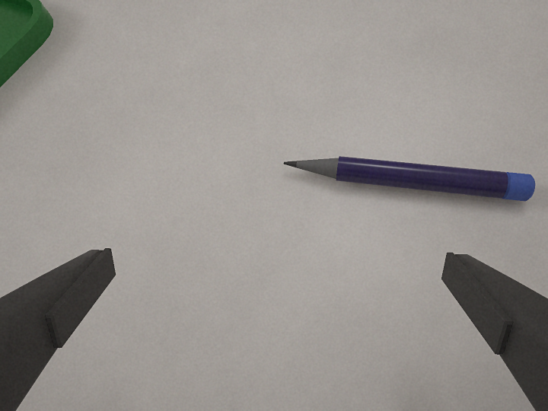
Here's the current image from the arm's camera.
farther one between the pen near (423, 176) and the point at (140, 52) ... point at (140, 52)
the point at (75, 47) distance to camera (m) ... 0.225
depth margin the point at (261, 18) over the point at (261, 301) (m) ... 0.069
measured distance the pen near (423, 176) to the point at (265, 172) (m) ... 0.067
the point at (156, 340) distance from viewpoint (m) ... 0.144
